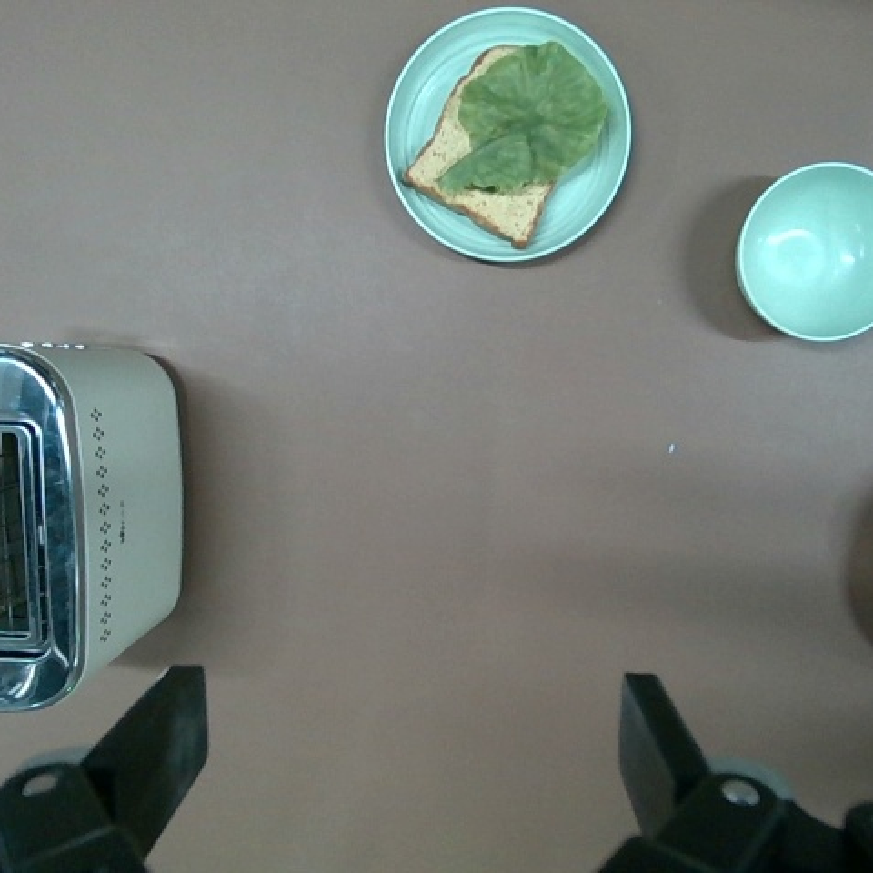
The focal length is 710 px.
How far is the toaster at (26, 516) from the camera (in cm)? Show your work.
Physical span ≈ 25.5 cm
Edges: (26, 342), (26, 708)
Span in the image = 708 − 342 = 366 px
Depth = focal length × physical span / span in the image = 710 × 25.5 / 366 = 49.5 cm
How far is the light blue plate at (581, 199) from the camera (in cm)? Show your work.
Physical span ≈ 20.1 cm
Edges: (386, 134), (630, 134)
Span in the image = 630 − 386 = 244 px
Depth = focal length × physical span / span in the image = 710 × 20.1 / 244 = 58.5 cm
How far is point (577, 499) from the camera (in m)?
0.619
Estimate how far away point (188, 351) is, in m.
0.623
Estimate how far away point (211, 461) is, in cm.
63.2
